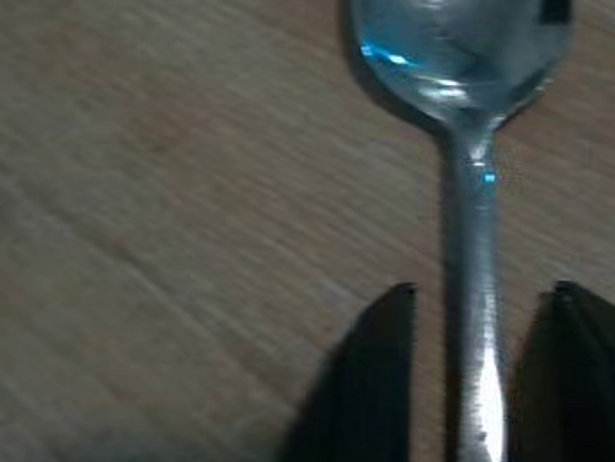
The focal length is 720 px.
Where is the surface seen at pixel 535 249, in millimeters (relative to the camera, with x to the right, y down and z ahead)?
(35, 3, 108)

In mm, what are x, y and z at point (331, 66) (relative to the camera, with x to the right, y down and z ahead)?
(4, -29, 128)

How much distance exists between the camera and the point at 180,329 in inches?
4.37

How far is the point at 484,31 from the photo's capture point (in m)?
0.11

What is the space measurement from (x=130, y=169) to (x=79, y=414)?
4.0 cm

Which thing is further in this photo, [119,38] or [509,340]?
[119,38]

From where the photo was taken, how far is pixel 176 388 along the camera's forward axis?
0.353 ft

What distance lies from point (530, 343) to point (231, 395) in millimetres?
43

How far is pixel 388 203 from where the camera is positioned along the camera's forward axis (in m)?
0.12

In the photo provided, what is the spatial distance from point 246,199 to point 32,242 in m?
0.03

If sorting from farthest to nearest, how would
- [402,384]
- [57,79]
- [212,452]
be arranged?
1. [57,79]
2. [212,452]
3. [402,384]

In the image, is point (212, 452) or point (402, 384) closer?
point (402, 384)

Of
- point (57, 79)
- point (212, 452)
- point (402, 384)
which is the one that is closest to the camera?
point (402, 384)

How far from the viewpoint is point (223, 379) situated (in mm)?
107

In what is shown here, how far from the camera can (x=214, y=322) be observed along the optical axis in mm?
111

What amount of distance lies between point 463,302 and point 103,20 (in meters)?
0.09

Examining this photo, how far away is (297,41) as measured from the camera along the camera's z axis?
0.13 metres

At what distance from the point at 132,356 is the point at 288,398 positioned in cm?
2.4

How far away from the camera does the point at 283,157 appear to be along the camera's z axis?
4.77 inches

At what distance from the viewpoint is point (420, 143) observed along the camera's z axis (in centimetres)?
12.0

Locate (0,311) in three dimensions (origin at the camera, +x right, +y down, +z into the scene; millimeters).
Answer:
(-46, 12, 115)

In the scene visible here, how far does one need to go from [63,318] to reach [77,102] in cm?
3.9
